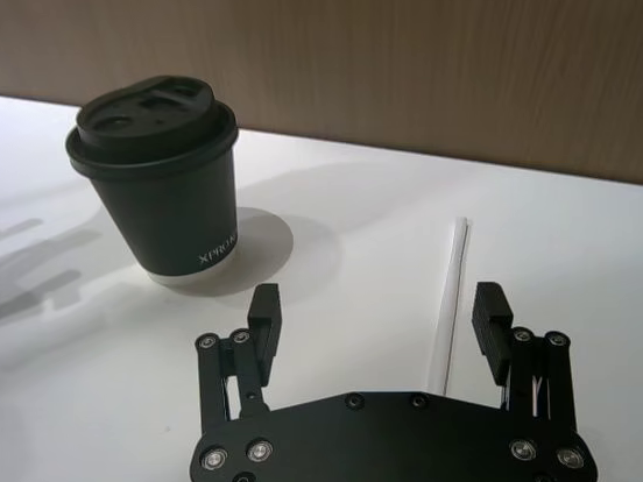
Input: How broad is the cup? (Unit: centimeters) Reply in plain English.
Output: About 8 cm across.
Input: The cup and the straw: which is further from the camera? Reply in plain English.
Output: The straw sits farther back.
Input: Straight-line distance, the cup @ (164, 177) to the straw @ (451, 292)? (Unit: centimeters) Reply in plain English.
Output: About 18 cm apart.
